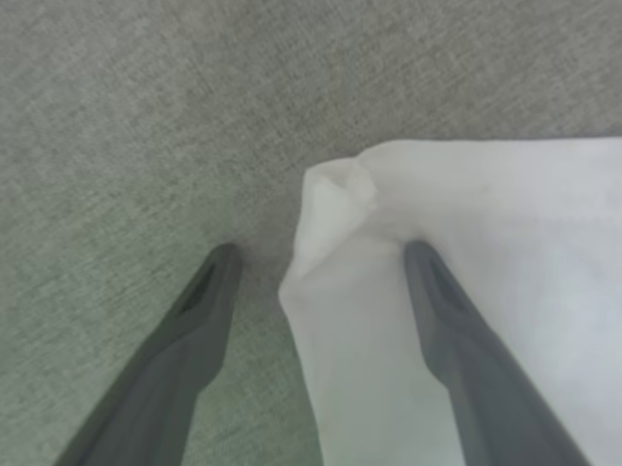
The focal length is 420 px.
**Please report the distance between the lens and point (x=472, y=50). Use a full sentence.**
Measured from the camera, point (x=472, y=50) is 0.082 metres away.

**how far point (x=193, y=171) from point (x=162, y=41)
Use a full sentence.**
A string stretched from point (x=193, y=171) to point (x=162, y=41) would measure 0.027 metres.

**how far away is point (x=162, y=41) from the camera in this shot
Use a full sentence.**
The camera sees point (x=162, y=41) at a depth of 0.086 metres.

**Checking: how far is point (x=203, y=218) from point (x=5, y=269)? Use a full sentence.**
From point (x=203, y=218) to point (x=5, y=269) it is 0.047 metres.

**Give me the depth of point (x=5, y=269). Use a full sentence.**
The z-distance from the camera to point (x=5, y=269) is 0.097 metres.

